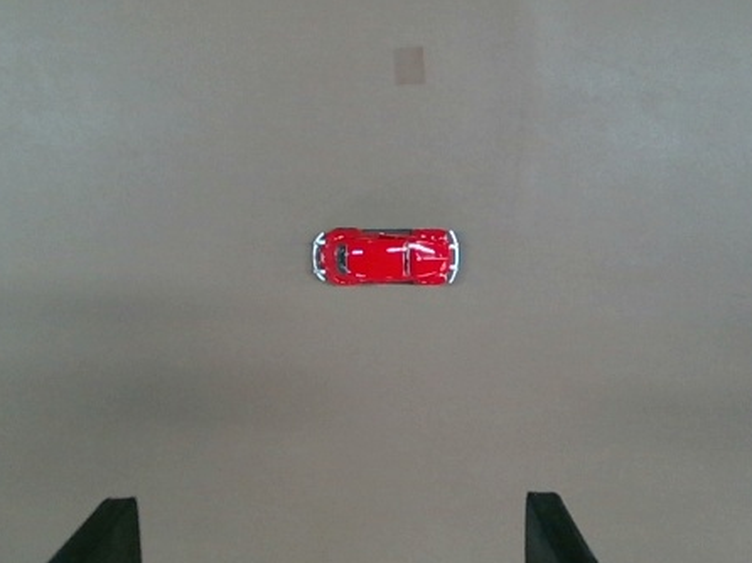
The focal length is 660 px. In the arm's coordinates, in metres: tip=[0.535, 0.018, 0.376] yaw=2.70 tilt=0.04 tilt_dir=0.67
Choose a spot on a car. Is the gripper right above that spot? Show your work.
Car: at (351, 257)
Going straight down, the gripper lands at: (372, 284)
Error right in the picture ≈ -0.016 m
Error up in the picture ≈ 0.024 m
Picture right, in the arm's axes = (cos(yaw), sin(yaw)) = (cos(2.70), sin(2.70)) = (-0.904, 0.427)
Picture up, in the arm's axes = (-sin(yaw), cos(yaw)) = (-0.427, -0.904)
Move = error right × picture right + error up × picture up = -0.016 × (-0.904, 0.427) + 0.024 × (-0.427, -0.904) = (0.004, -0.029) m
Target = tip + move = (0.535, 0.018) + (0.004, -0.029) = (0.539, -0.011) m
Distance to move = √(0.004² + (-0.029)²) = 0.029 m
Lined up (within 0.02 m)? 0.029 ≥ 0.02, so no
